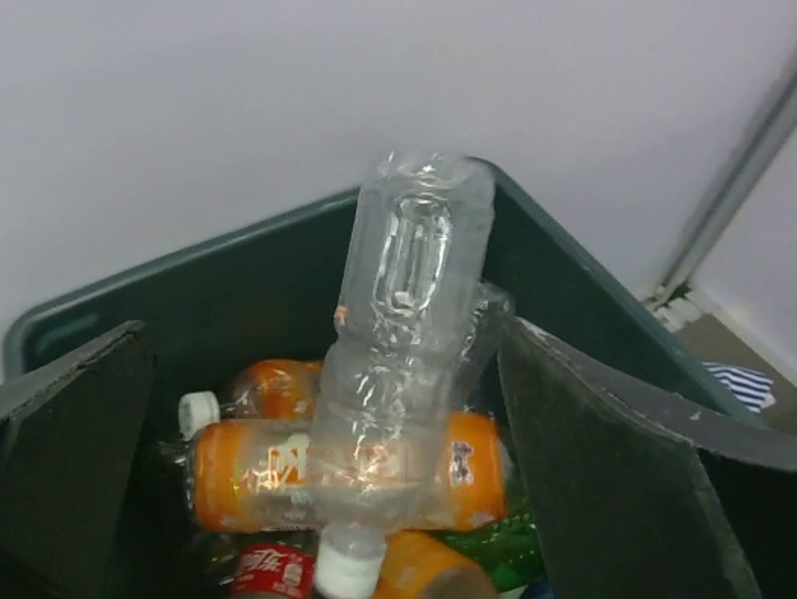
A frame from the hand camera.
remaining end effector advance to the bin at (208,284): 5in
the bin at (208,284) left-right offset relative to the gripper: left by 3in
